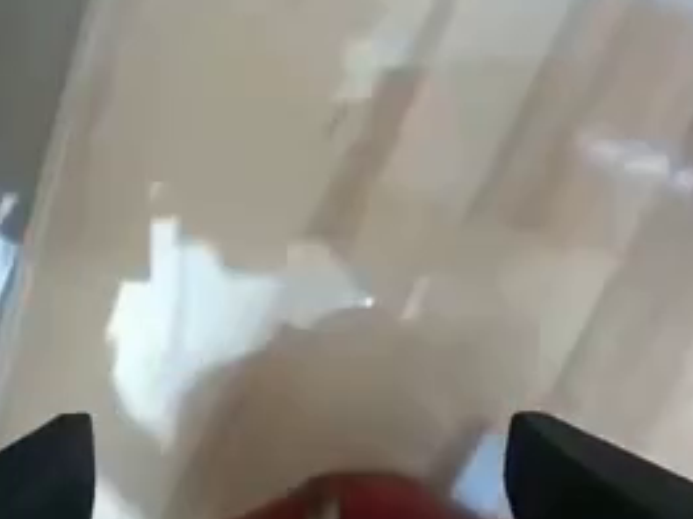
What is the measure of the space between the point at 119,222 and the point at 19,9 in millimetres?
38

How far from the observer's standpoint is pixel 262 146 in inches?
5.71

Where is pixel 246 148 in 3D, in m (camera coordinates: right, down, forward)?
(-0.017, -0.018, 0.145)

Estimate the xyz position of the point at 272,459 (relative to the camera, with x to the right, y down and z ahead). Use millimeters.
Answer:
(-14, 38, 160)

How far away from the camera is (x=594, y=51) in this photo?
148 millimetres

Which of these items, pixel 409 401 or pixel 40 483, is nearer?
pixel 40 483

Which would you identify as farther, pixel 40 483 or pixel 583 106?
pixel 583 106

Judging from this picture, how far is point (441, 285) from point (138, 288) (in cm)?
5.4

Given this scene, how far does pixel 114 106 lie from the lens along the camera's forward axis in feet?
0.461

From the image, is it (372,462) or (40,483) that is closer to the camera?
(40,483)

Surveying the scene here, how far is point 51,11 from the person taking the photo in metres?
0.136

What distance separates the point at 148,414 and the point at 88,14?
7.0cm

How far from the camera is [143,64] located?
0.139 metres

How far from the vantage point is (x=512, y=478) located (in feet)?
0.365

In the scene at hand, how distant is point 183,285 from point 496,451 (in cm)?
6.8

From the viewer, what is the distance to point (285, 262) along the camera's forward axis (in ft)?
0.494

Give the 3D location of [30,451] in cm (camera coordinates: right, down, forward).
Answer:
(-3.4, 2.1, 8.8)

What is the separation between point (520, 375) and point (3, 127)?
0.102 metres

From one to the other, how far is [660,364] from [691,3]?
6.4 centimetres

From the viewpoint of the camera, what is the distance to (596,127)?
0.152 meters

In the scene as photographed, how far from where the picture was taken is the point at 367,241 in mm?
152
